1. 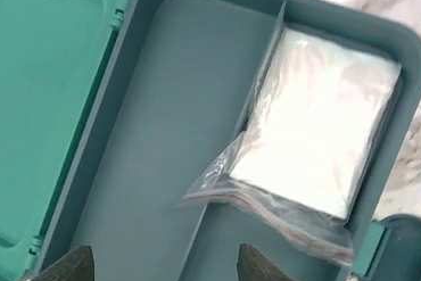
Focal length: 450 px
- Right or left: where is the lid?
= right
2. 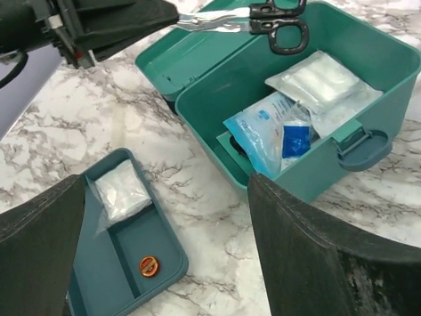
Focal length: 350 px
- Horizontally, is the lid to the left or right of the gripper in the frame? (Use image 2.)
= left
